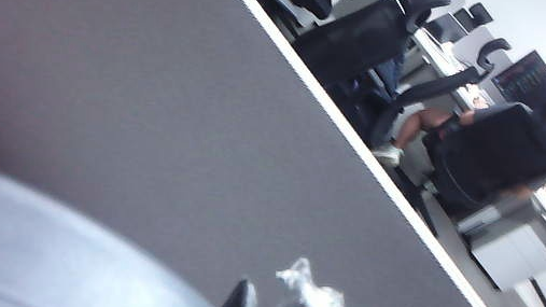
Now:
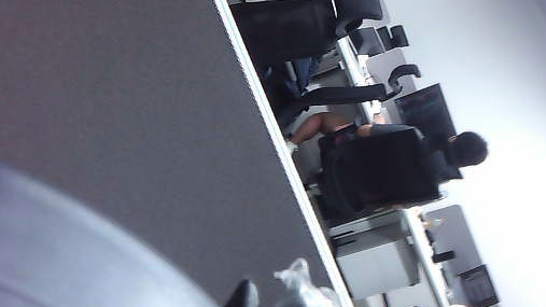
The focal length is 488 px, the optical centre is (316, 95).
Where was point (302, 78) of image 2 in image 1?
[389, 82]
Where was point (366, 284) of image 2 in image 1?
[511, 274]
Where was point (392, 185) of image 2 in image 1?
[511, 167]
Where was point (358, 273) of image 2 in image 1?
[498, 264]
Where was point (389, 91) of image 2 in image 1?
[481, 71]
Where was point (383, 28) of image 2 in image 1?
[461, 10]
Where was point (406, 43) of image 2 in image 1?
[490, 19]
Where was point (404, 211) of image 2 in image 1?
[532, 191]
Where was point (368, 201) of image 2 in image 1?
[490, 189]
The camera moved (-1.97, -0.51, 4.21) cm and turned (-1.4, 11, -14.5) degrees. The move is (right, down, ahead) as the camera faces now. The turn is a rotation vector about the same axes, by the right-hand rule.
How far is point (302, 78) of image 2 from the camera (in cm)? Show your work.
Same point in image 1: (389, 82)
Lens distortion: small
With the camera's turn undone = (389, 82) rotated by (1.4, -11, 14.5) degrees = (298, 77)
Parallax in x = 298 − 302 = -4 px, too small to triangulate
Estimated depth ≈ 245.3 cm
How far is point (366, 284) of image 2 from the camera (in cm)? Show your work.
Same point in image 1: (511, 274)
Lens distortion: small
With the camera's turn undone = (511, 274) rotated by (1.4, -11, 14.5) degrees = (363, 282)
Parallax in x = 363 − 366 = -3 px, too small to triangulate
Estimated depth ≈ 381.6 cm
